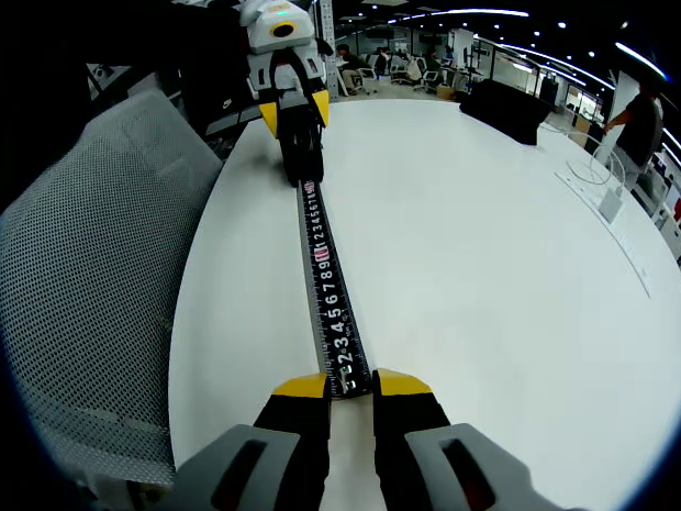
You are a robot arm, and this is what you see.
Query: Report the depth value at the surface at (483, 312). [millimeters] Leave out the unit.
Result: 139
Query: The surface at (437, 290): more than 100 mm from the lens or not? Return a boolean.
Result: true
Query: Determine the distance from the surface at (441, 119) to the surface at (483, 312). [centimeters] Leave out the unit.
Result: 45.7
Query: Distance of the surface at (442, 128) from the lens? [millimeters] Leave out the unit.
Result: 375
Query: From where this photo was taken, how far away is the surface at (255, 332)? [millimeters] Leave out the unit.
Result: 147
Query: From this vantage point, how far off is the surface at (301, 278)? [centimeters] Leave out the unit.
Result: 17.3
